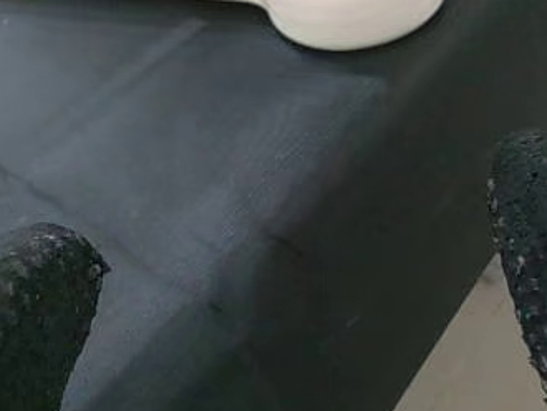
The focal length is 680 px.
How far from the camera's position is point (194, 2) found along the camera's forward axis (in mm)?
216

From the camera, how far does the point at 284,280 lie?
16.0 centimetres

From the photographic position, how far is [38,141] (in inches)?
7.34

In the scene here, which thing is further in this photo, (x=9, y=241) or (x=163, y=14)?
(x=163, y=14)

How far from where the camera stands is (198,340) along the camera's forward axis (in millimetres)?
151

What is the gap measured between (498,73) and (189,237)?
0.116m

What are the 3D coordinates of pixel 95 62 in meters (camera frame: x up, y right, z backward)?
(0.045, -0.056, -0.206)

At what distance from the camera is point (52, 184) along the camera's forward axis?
174 millimetres

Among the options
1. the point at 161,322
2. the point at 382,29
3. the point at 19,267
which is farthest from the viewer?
the point at 382,29

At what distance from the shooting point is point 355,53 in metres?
0.188

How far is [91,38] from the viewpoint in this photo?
21.5 cm

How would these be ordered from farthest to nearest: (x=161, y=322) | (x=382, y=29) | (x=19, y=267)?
(x=382, y=29), (x=161, y=322), (x=19, y=267)

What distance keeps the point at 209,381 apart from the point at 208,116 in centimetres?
6.9

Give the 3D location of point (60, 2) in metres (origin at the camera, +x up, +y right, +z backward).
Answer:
(0.074, -0.077, -0.237)

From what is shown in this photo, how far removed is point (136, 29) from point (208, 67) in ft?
0.123

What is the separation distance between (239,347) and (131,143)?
6.2 cm

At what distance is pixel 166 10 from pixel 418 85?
0.286 ft

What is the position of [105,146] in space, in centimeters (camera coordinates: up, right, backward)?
(1.6, -4.6, -17.9)

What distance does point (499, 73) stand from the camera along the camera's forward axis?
0.692 ft

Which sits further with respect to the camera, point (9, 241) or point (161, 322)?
point (161, 322)

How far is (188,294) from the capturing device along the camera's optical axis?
153 millimetres

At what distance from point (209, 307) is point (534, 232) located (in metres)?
0.085

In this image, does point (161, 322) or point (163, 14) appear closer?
point (161, 322)
